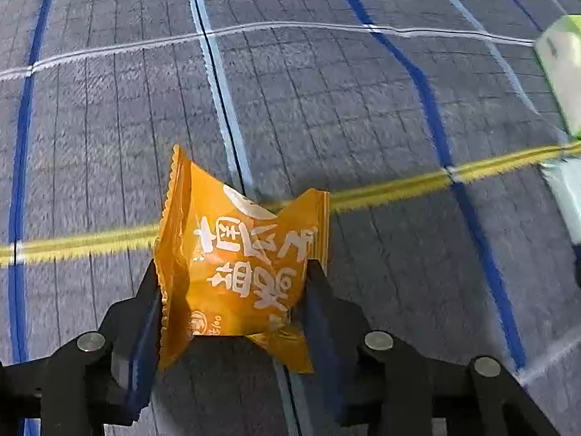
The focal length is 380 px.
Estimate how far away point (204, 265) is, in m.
0.108
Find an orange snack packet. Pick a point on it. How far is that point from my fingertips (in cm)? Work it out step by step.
Where the fingertips would meet: pixel (235, 272), depth ≈ 13.1 cm
Orange snack packet: pixel (229, 259), depth ≈ 10.8 cm
Ahead = object depth − fingertip depth = 10.8 − 13.1 = -2.3 cm
Right of the fingertips ≈ -0.2 cm
Down from the fingertips ≈ -1.0 cm
Total distance = √(ahead² + right² + down²) = √((-2.3)² + (-0.2)² + (-1.0)²) = 2.5 cm
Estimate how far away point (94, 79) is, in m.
0.186
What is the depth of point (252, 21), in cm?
21.1
